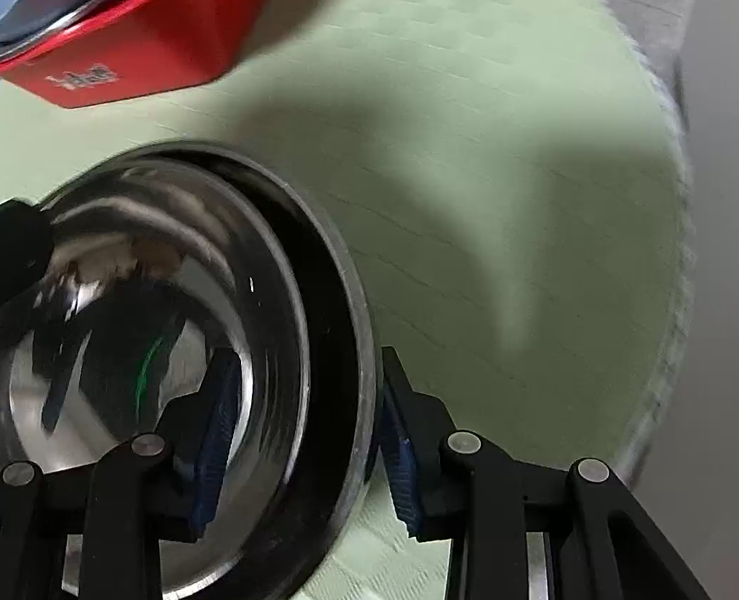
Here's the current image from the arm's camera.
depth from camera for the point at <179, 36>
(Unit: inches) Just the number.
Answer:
6.7
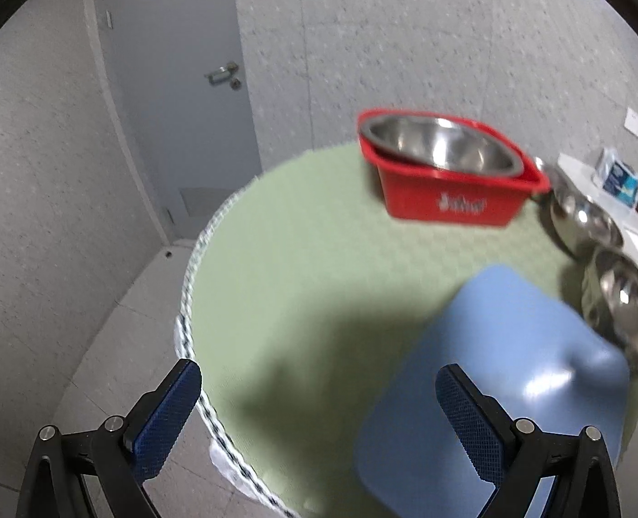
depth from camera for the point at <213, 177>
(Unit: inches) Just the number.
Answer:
49.9
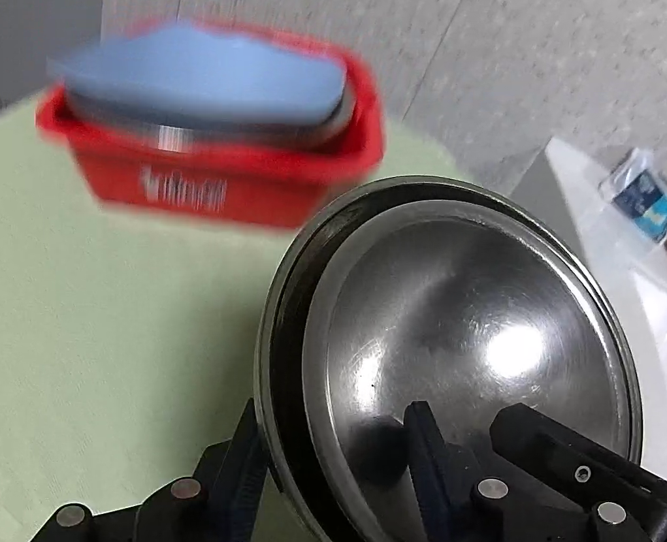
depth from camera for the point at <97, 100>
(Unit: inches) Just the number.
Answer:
8.7
